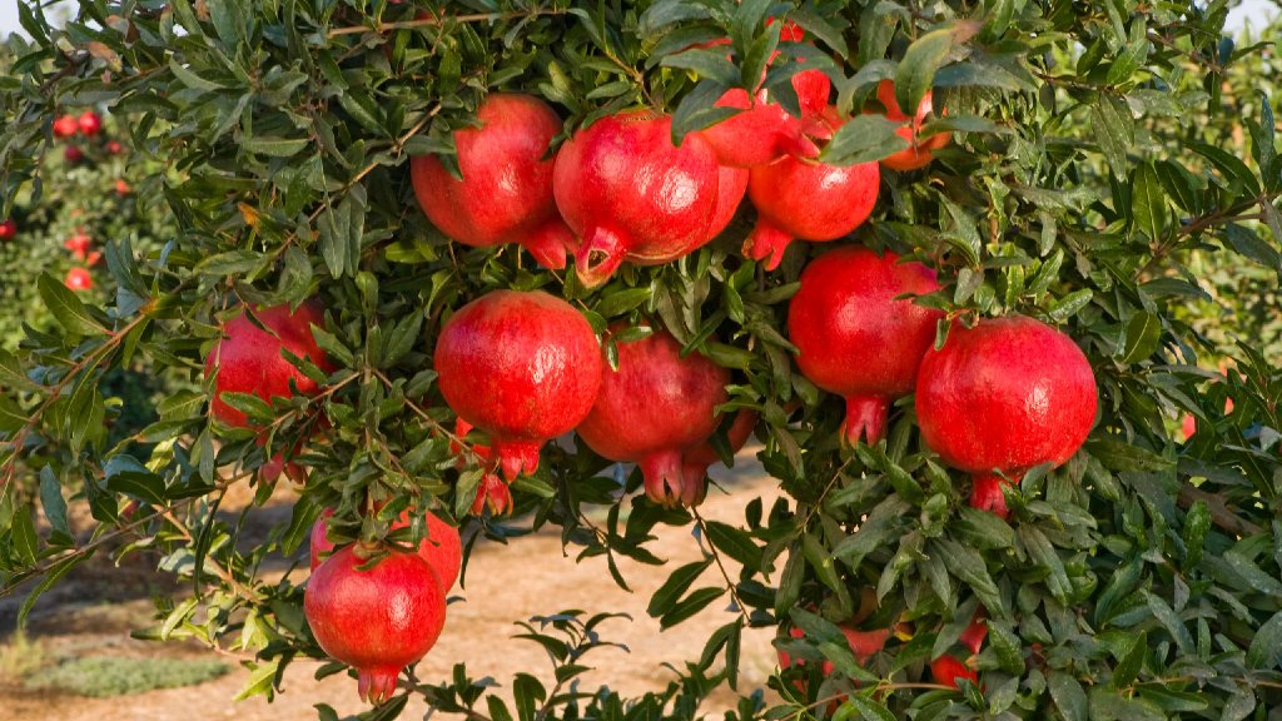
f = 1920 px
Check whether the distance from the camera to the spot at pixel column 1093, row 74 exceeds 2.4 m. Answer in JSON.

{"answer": false}

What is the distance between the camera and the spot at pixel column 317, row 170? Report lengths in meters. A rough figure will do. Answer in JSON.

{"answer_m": 0.98}

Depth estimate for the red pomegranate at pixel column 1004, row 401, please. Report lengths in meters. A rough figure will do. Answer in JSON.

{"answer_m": 1.01}

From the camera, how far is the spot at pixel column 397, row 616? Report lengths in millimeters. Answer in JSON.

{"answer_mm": 1081}

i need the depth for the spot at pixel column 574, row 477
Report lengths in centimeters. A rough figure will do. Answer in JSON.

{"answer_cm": 128}

